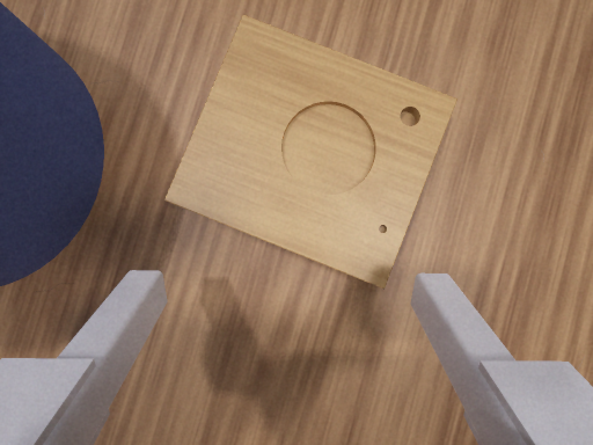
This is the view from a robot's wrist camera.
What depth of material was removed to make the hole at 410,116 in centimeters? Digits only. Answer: 0.7
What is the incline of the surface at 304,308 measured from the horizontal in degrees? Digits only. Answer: 0
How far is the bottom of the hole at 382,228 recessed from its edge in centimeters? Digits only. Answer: 0.5
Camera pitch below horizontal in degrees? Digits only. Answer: 87
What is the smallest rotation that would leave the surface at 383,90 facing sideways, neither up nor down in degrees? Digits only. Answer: 90
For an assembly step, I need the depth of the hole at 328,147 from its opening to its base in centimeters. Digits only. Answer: 0.4
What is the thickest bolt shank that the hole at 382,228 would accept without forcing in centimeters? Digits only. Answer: 0.4
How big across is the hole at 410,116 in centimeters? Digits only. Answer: 1.0
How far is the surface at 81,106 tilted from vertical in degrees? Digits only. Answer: 4
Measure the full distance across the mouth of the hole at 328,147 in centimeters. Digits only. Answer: 4.8
